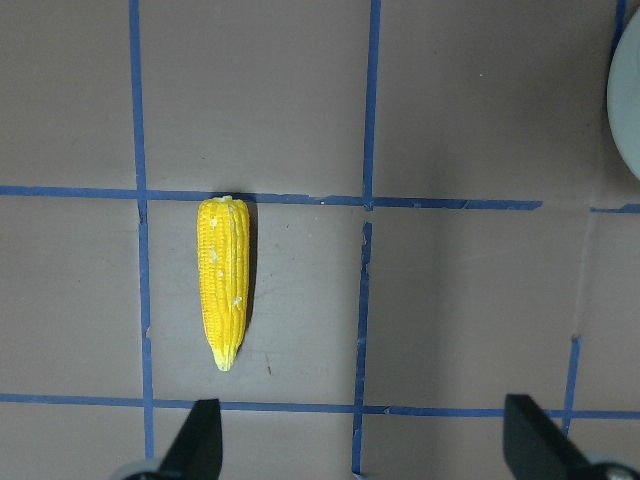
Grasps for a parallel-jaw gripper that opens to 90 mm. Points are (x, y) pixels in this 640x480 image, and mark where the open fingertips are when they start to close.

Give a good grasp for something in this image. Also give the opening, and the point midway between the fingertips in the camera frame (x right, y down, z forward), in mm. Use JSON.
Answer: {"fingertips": [[195, 282], [258, 285]], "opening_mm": 69, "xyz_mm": [-106, 49, 503]}

